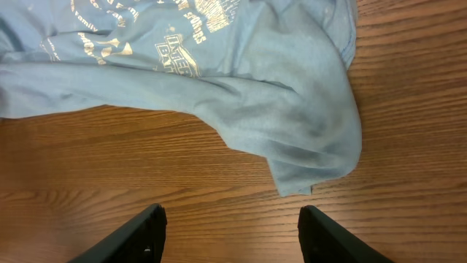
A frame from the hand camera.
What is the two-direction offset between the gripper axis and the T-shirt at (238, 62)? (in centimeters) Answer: It's 0.7 cm right and 3.1 cm up.
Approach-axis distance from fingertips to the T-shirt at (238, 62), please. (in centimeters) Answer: About 19.6 cm along the axis.
